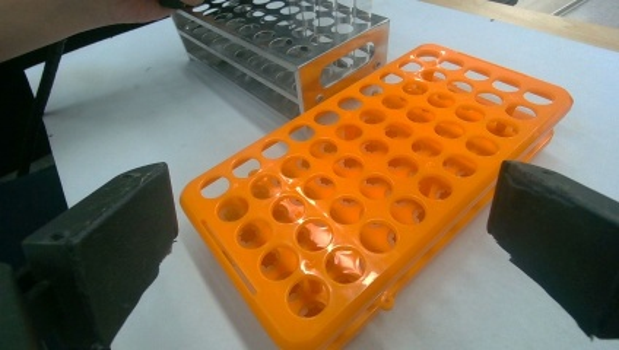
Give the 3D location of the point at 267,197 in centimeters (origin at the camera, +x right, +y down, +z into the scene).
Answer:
(-2.4, 1.3, 19.1)

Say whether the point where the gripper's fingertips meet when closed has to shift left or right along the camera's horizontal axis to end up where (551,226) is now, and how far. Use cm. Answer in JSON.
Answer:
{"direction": "right", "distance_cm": 4.3}

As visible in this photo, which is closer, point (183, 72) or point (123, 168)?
point (123, 168)

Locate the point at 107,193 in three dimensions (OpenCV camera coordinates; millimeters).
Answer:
(-45, 4, 71)

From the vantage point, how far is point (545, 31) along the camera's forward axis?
0.399m

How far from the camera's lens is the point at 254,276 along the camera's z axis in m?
0.150

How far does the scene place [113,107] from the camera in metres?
0.359

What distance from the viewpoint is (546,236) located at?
69 millimetres

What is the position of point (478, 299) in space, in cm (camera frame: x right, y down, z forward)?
(9.5, 6.9, 17.6)

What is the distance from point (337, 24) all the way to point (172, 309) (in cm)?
25.0

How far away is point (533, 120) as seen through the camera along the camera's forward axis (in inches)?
7.81

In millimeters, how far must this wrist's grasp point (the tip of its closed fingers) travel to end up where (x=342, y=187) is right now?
68

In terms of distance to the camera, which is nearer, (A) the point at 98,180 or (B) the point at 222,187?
(B) the point at 222,187

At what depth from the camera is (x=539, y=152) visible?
0.792 ft

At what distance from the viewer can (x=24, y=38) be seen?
0.265 m

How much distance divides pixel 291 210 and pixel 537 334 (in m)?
0.143

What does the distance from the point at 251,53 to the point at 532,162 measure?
9.59 inches

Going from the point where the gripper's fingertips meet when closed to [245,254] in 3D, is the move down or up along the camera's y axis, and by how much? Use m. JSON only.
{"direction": "down", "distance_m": 0.031}

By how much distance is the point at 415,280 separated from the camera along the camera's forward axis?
18.7 cm

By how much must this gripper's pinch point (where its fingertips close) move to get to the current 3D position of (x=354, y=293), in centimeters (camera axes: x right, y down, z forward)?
(1.1, 4.4, 2.7)

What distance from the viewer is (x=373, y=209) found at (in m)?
0.168

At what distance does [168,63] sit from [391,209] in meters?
0.374

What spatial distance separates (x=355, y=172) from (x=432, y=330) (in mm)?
96

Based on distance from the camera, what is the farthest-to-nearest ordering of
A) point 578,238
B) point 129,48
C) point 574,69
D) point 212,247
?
point 129,48 > point 574,69 > point 212,247 > point 578,238

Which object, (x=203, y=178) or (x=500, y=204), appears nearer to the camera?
(x=500, y=204)

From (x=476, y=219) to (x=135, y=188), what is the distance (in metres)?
0.207

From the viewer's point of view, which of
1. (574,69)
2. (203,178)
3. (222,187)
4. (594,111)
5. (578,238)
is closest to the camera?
(578,238)
